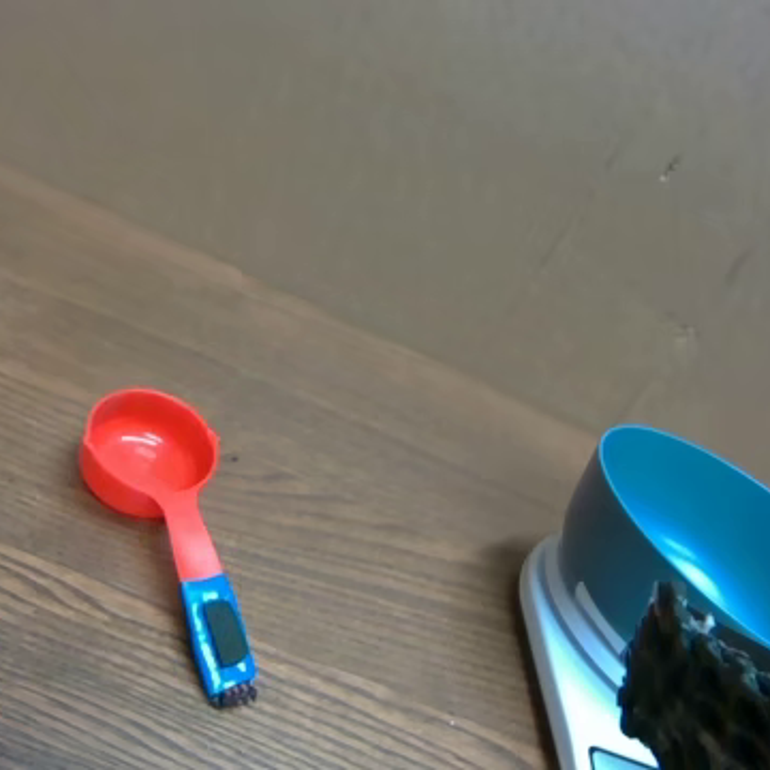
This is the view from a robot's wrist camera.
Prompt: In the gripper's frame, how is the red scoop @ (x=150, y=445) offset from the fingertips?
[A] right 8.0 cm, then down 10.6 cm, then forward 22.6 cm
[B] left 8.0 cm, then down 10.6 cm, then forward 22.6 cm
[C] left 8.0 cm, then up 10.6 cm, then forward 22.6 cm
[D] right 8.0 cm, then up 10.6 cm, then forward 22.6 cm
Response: B

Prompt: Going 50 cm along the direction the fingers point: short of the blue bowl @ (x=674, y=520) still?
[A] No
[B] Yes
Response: A

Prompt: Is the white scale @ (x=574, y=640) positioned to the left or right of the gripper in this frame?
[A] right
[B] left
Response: A

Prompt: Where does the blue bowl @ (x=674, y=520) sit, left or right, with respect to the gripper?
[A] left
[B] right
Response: B

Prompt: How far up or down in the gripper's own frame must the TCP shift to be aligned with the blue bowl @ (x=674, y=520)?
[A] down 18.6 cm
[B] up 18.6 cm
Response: A

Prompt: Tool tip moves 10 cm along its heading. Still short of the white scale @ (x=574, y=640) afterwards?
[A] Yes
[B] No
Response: A

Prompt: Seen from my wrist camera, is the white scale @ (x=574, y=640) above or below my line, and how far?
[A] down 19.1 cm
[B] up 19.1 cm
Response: A

